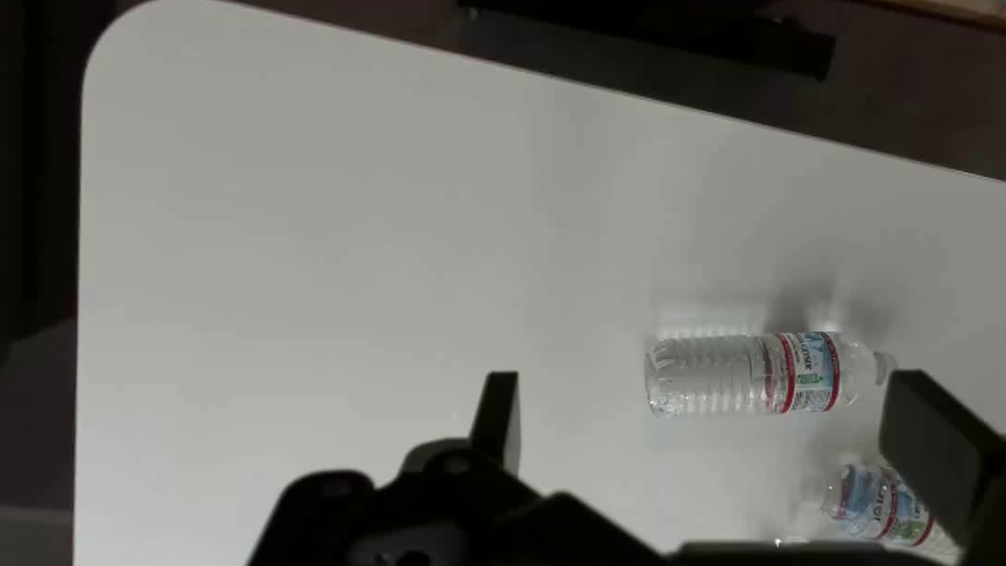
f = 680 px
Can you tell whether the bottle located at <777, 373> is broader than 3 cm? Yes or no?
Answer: Yes
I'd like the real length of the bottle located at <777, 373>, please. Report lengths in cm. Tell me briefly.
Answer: 20.5 cm, roughly.
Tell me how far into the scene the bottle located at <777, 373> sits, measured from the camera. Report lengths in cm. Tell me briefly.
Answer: 51.6 cm from the camera.
